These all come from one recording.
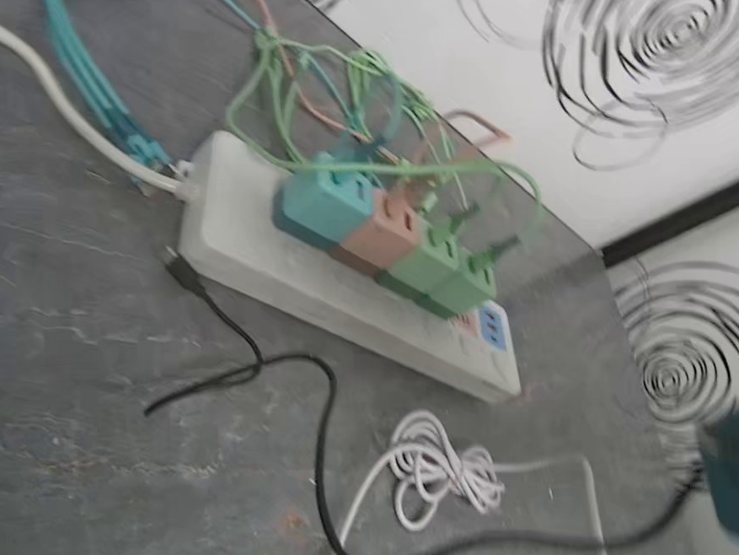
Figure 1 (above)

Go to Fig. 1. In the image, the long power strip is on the left.
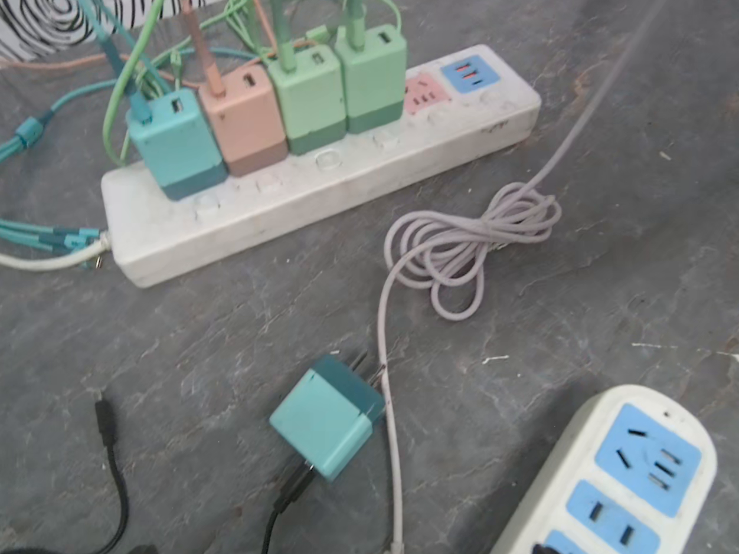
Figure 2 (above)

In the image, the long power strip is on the right.
